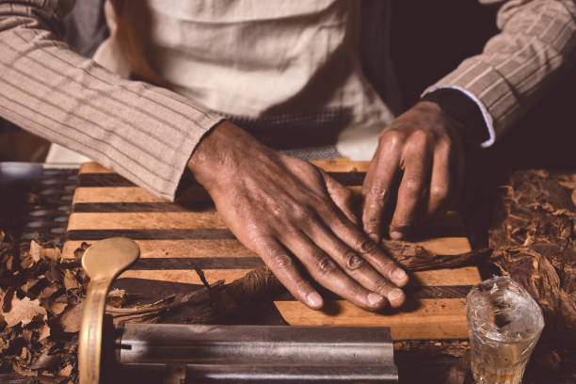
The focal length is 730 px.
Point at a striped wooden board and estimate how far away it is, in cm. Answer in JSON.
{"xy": [231, 259], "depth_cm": 57.6}
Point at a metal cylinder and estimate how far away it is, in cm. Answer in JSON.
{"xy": [259, 354], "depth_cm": 47.2}
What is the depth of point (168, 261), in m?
0.572
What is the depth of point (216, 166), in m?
0.586
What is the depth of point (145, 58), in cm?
75.0
